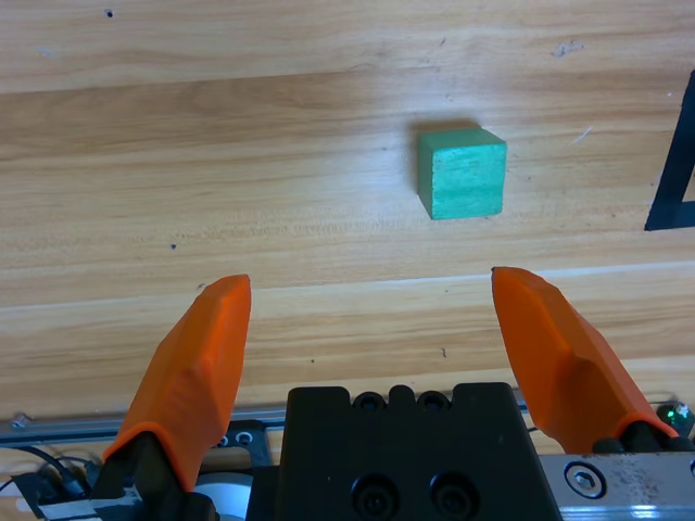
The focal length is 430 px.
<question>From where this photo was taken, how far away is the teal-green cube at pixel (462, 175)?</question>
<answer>~23.0 cm</answer>
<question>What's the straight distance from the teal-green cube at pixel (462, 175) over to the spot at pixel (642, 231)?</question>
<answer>~16.1 cm</answer>
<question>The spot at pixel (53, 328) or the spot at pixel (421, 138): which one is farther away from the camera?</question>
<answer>The spot at pixel (53, 328)</answer>
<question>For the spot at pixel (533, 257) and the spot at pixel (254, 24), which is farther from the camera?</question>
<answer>The spot at pixel (533, 257)</answer>
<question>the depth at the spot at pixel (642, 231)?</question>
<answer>~29.6 cm</answer>
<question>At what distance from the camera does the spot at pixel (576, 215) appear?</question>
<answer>~28.9 cm</answer>
